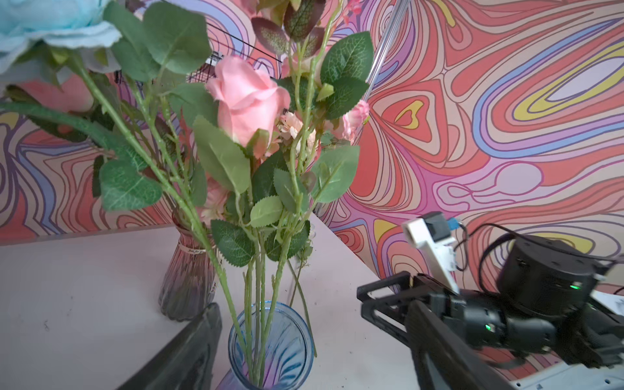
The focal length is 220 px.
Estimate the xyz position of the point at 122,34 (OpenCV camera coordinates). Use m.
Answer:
(-0.114, -0.087, 0.129)

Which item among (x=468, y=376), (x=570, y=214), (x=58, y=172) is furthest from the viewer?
(x=570, y=214)

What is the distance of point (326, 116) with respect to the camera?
0.18 meters

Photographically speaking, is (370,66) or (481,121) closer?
(370,66)

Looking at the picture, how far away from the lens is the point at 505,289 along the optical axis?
241 mm

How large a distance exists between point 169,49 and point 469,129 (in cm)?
77.2

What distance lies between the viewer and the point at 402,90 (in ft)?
2.64

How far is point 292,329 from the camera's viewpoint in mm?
284

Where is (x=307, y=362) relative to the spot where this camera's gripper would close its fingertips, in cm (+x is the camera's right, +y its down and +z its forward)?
(-0.7, 13.1, 15.4)

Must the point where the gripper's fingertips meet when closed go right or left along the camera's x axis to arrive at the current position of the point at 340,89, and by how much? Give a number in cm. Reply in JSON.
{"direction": "right", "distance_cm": 2.1}

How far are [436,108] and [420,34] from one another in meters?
0.26

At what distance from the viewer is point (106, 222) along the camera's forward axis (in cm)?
56.0

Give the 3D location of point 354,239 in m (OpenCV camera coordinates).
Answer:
(0.177, 0.197, 0.957)

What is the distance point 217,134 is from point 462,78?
2.611 feet

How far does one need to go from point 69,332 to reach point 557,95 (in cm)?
110.9

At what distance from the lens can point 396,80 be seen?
82.0 centimetres

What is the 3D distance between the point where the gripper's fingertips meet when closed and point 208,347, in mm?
43

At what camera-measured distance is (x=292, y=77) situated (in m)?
0.17

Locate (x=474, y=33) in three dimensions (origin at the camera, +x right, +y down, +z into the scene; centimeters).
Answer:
(47.8, -44.0, 64.9)

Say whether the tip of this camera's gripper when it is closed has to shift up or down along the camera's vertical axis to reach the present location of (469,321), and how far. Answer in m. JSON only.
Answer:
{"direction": "down", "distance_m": 0.082}

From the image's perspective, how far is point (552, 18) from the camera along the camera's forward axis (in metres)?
0.54

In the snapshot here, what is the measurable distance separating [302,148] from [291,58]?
0.06 metres

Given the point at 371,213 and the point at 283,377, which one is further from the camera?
the point at 371,213

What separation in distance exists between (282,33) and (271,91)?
1.93 inches

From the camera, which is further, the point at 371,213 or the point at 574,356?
the point at 371,213

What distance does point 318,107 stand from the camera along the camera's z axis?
0.18 meters

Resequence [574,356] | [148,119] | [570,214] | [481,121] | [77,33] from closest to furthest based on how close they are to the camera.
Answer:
[77,33]
[148,119]
[574,356]
[570,214]
[481,121]
